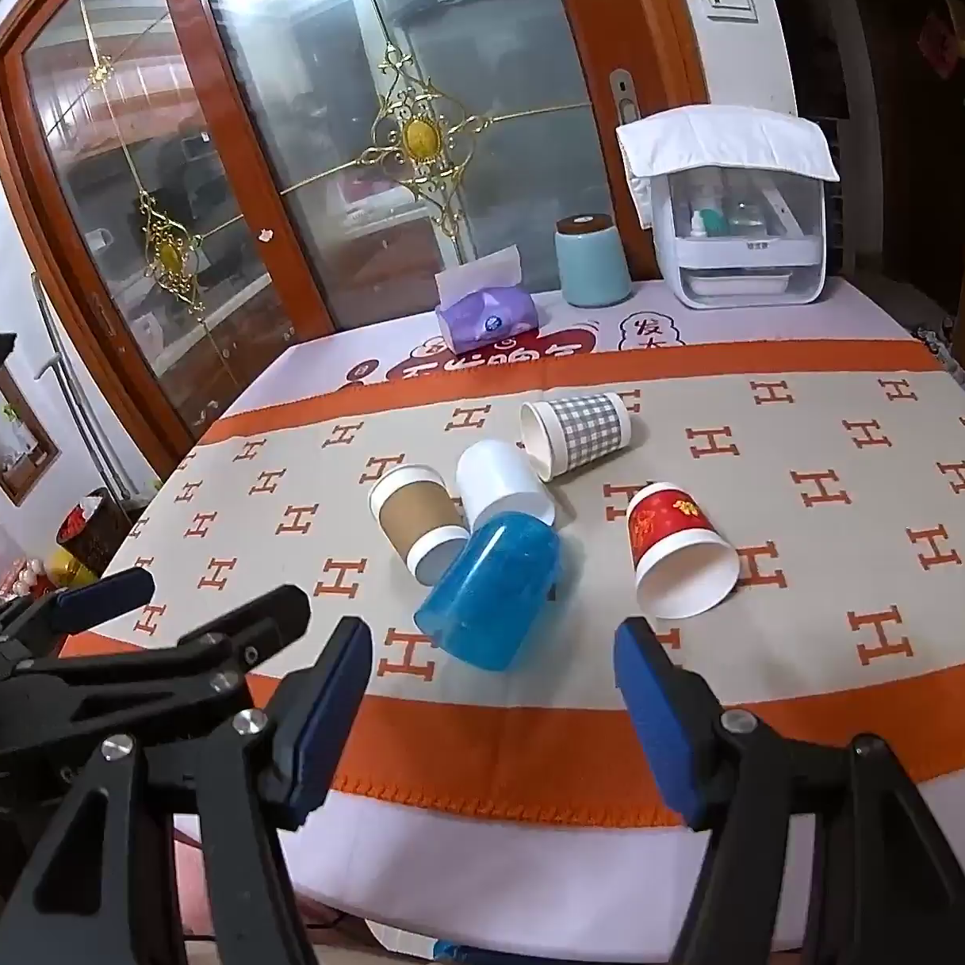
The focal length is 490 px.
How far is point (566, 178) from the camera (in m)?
0.698
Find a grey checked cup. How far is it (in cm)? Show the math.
Pixel: (579, 433)
Endpoints: (561, 397), (590, 463)
Apparent size = sqrt((590 - 561)^2 + (463 - 397)^2) = 72 px
Actual size ≈ 6.3 cm
Distance = focal length * actual size / apparent size = 490 * 6.3 / 72 = 42.9 cm
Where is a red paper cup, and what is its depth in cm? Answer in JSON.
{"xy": [678, 548], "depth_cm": 27.6}
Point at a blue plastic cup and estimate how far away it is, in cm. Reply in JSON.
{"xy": [492, 591], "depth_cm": 30.3}
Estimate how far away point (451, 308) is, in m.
0.671
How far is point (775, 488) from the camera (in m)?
0.370
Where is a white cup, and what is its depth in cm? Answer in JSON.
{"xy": [501, 480], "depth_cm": 37.8}
